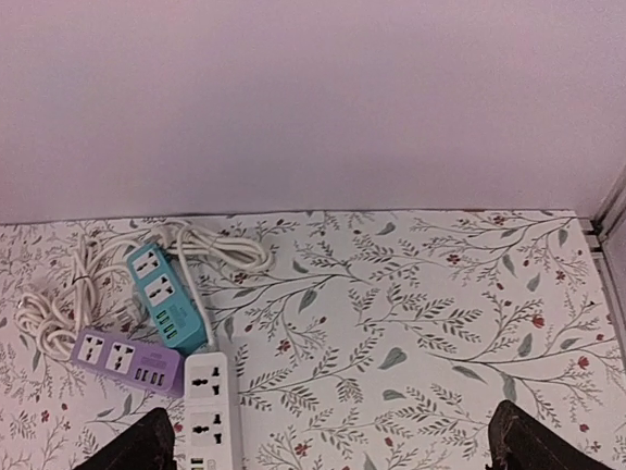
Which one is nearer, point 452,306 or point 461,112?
point 461,112

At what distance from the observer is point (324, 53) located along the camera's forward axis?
12.45 inches

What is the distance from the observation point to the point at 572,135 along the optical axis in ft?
1.134

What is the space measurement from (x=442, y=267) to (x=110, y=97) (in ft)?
1.429

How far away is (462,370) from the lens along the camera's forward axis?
34.3 cm

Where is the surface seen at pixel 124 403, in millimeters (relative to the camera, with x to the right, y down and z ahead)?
(-222, 195, 366)

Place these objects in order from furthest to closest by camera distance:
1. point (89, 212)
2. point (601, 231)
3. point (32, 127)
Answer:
point (89, 212), point (601, 231), point (32, 127)

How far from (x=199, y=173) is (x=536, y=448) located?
0.457 metres

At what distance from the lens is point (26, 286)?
49.1 centimetres

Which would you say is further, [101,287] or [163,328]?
[101,287]

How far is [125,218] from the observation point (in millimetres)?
542

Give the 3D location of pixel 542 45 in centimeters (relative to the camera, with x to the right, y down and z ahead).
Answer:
(21.4, -18.0, 27.1)

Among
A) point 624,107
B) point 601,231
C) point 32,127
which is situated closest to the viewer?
point 624,107

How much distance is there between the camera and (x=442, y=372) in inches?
13.59

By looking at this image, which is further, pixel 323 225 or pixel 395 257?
pixel 323 225

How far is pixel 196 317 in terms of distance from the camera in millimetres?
390

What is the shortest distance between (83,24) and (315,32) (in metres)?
0.240

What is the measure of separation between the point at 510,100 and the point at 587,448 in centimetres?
37.3

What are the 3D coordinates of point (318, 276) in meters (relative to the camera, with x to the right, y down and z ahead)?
(0.007, 0.049, 0.434)

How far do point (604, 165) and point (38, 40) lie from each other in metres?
0.696

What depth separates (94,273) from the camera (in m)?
0.480

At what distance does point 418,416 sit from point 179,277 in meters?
0.331

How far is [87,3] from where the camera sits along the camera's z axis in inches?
10.60
